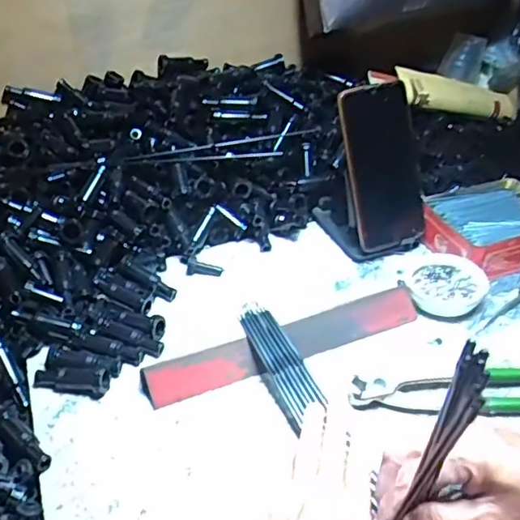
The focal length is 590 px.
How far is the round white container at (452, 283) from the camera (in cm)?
57.9
